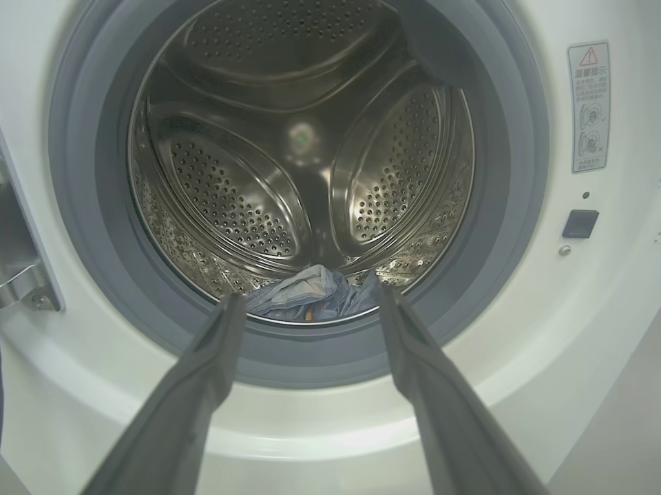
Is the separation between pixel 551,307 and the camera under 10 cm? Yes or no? no
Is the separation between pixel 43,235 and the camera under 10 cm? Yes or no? no
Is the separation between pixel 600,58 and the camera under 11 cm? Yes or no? no
